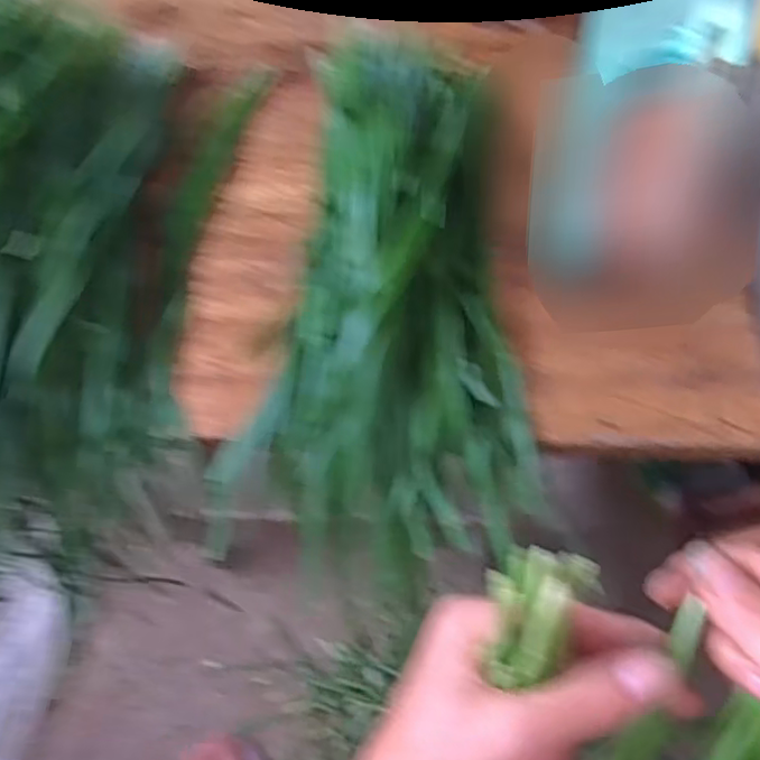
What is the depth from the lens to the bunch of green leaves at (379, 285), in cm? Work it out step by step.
Opposite edges: (448, 65), (313, 556)
True size across the line of sight ≈ 29.0 cm
Size in the image = √((448 - 313)² + (556 - 65)²) = 509 px
Focal length ≈ 710 px
Depth = focal length × true size / size in the image = 710 × 29.0 / 509 = 40.5 cm
